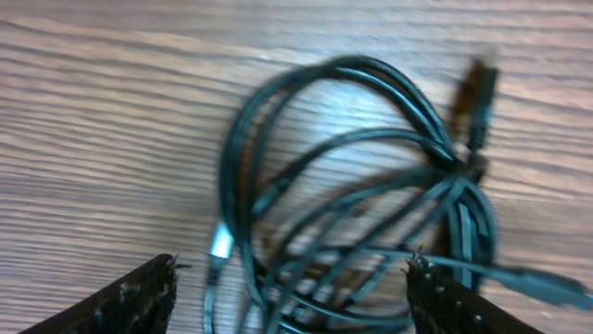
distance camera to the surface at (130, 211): 14.5cm.
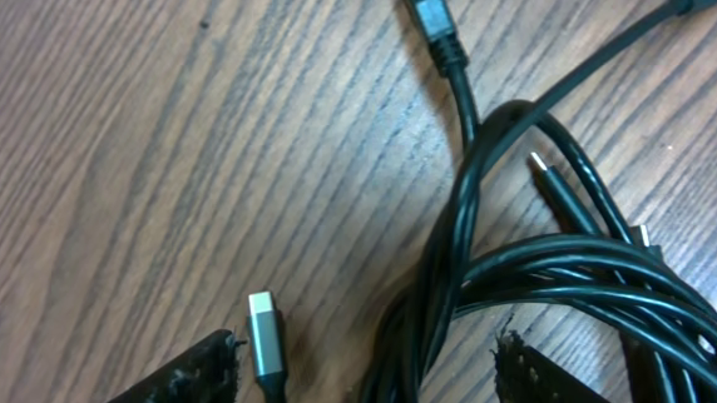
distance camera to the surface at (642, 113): 12.5cm.
